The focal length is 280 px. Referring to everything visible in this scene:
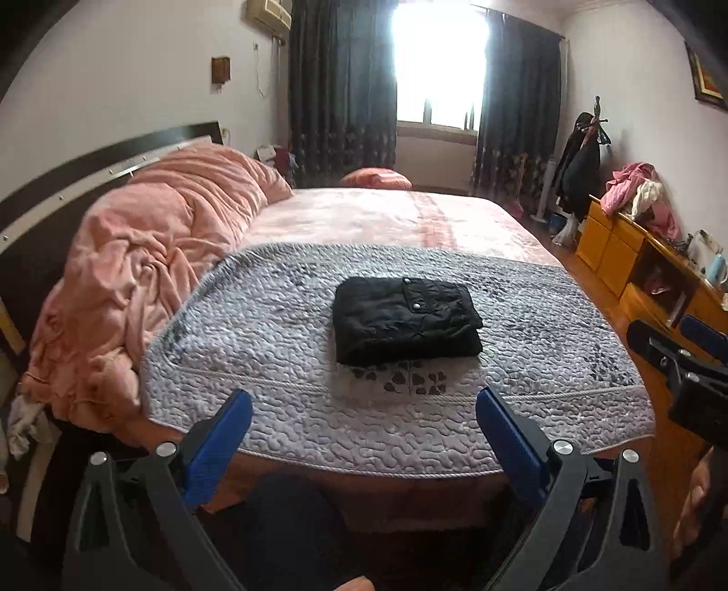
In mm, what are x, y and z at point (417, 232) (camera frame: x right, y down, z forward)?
(257, -353, 1238)

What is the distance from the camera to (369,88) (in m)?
2.539

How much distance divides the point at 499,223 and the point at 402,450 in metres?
1.430

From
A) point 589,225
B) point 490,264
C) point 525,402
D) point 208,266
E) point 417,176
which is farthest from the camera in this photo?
point 417,176

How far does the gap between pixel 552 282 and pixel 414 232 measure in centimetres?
65.4

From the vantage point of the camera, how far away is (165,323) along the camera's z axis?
1.837 ft

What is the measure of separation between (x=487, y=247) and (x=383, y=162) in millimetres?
2484

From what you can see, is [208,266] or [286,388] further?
[208,266]

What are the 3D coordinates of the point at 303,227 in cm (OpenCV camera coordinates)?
(-27.8, -38.3, 125.3)

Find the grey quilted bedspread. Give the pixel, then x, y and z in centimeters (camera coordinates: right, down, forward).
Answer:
(272, 328), at (-23.0, 4.8, 69.1)

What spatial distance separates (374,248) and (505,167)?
3102mm

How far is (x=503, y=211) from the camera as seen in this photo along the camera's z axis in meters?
1.632

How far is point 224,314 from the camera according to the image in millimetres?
715

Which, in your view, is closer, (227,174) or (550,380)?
(550,380)

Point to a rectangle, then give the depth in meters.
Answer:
(406, 319), 0.611 meters

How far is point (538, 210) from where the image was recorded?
3213 millimetres

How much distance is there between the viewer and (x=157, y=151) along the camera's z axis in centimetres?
102.2

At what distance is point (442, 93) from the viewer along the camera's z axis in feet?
8.676

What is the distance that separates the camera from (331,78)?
97.05 inches
